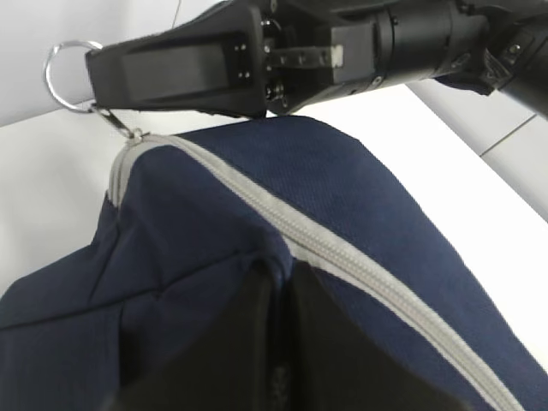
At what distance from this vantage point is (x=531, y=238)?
61.7 cm

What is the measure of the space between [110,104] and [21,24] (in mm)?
204

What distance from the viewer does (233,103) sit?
0.196 m

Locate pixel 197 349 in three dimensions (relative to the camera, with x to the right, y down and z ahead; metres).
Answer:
(-0.013, 0.027, 0.072)

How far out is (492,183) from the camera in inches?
26.00

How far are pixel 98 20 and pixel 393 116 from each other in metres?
0.440

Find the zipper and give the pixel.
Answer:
[342, 258]

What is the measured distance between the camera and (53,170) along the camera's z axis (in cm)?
37.7

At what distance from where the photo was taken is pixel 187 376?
6.3 cm

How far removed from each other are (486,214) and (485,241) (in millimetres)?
55

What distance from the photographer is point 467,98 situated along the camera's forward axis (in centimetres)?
69.0

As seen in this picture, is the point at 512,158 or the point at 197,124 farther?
the point at 512,158

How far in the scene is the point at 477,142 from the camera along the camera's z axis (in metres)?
0.711

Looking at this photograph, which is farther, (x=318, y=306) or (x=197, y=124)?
(x=197, y=124)

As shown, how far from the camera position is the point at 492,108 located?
67.0 centimetres

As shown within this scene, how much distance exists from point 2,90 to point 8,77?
0.014 m

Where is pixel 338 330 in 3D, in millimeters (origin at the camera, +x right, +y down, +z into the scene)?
(12, 27, 81)

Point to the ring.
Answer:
[60,81]
